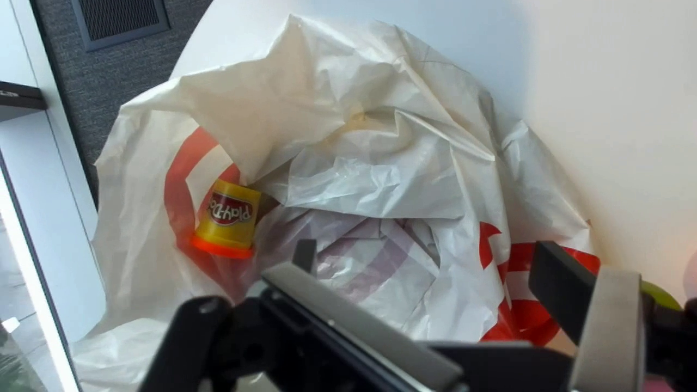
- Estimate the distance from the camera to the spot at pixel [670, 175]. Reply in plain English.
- The spot at pixel [670, 175] sits about 335 mm away.
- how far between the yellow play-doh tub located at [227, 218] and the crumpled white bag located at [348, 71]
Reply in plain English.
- roughly 146 mm
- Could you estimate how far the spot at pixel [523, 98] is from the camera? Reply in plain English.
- Approximately 333 mm.
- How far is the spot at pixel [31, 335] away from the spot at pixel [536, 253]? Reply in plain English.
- Approximately 1468 mm.
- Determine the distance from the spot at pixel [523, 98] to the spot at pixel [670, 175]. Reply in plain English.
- I get 140 mm.
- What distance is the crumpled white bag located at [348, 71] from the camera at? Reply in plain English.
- Around 268 mm.
